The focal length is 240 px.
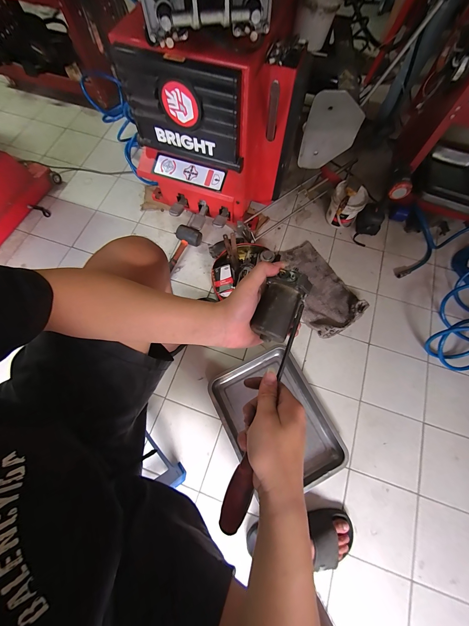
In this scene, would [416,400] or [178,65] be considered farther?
[416,400]

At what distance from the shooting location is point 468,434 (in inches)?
29.49

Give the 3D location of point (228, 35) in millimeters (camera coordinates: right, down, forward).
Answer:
(-12, -559, 491)

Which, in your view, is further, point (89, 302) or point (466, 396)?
point (466, 396)

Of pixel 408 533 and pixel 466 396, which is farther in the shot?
pixel 466 396

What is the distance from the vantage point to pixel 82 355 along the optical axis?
351 millimetres

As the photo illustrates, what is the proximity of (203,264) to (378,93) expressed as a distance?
1308mm

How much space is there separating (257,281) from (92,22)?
4.337 ft

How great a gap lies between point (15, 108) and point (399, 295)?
196.6cm

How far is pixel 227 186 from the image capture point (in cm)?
84.1

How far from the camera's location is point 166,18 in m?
0.438

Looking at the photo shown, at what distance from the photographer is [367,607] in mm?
616

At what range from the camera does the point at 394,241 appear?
980 millimetres

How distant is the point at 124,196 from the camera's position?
1.055 m

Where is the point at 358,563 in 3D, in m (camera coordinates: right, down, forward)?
(0.325, 0.657, 0.638)

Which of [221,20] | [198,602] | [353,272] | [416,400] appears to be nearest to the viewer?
[198,602]

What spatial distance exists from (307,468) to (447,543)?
1.328 feet

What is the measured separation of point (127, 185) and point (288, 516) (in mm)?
1246

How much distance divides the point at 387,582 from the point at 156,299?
91.8cm

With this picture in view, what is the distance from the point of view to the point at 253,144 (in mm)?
797

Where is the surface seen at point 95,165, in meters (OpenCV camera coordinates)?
(-0.625, -0.660, 1.087)

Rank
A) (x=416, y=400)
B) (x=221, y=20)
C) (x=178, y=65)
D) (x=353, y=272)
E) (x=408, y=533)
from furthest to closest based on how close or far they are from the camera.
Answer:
(x=353, y=272) > (x=416, y=400) > (x=408, y=533) > (x=178, y=65) > (x=221, y=20)

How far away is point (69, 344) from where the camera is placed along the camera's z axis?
35.0 centimetres
